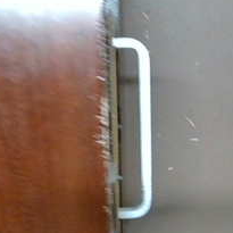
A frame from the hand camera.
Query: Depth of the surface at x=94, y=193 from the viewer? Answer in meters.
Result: 0.36m
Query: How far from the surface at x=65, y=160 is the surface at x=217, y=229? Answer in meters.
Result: 0.29m
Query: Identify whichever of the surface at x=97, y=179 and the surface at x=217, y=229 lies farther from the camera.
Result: the surface at x=217, y=229
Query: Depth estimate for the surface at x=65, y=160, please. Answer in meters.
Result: 0.35m
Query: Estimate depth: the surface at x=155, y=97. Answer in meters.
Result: 0.55m
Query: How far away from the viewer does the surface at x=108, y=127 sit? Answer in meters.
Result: 0.36m
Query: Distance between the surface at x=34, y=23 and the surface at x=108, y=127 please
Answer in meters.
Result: 0.10m
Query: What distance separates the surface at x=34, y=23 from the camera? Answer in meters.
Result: 0.35m
